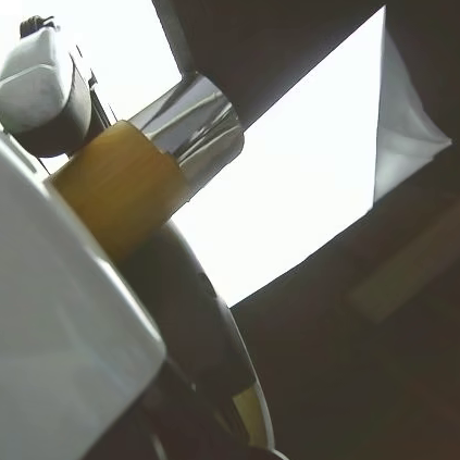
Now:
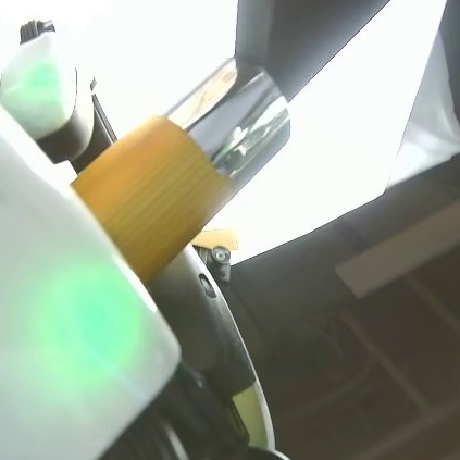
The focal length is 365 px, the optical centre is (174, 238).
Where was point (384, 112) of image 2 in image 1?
[351, 121]
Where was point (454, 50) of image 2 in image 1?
[406, 48]
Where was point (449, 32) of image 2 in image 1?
[399, 32]
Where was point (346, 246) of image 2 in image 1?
[350, 271]
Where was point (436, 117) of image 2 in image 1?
[407, 119]
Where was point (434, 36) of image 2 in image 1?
[381, 37]
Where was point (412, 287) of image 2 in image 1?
[429, 303]
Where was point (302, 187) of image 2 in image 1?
[282, 215]
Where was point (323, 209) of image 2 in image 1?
[311, 235]
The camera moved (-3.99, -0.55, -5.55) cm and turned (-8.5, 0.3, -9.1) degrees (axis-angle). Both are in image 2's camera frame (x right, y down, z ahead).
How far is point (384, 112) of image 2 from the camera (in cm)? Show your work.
Match in image 1: (351, 121)
Lens distortion: too large to triangulate
Depth: about 50.3 cm
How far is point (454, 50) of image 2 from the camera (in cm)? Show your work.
Match in image 1: (406, 48)
Lens distortion: too large to triangulate
Depth: about 46.5 cm
